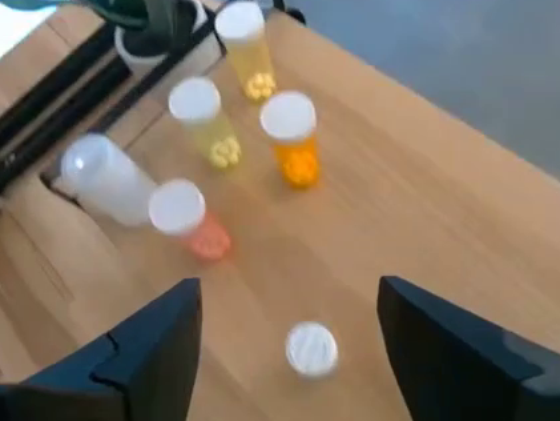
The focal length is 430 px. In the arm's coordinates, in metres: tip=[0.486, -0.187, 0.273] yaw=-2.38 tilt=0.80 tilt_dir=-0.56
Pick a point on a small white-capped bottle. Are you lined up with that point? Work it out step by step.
Small white-capped bottle: pixel (313, 349)
Spot straight below the gripper: (323, 332)
Gap right in the picture ≈ -0.005 m
Gap up in the picture ≈ -0.006 m
Picture right, in the arm's axes = (cos(yaw), sin(yaw)) = (cos(-2.38), sin(-2.38)) = (-0.724, -0.690)
Picture up, in the arm's axes = (-sin(yaw), cos(yaw)) = (0.690, -0.724)
Move = gap right × picture right + gap up × picture up = -0.005 × (-0.724, -0.690) + (-0.006) × (0.690, -0.724) = (-0.001, 0.008) m
Target = tip + move = (0.486, -0.187) + (-0.001, 0.008) = (0.485, -0.179) m
Length of the move = √((-0.001)² + 0.008²) = 0.008 m
Lined up (within 0.02 m)? 0.008 < 0.02, so yes
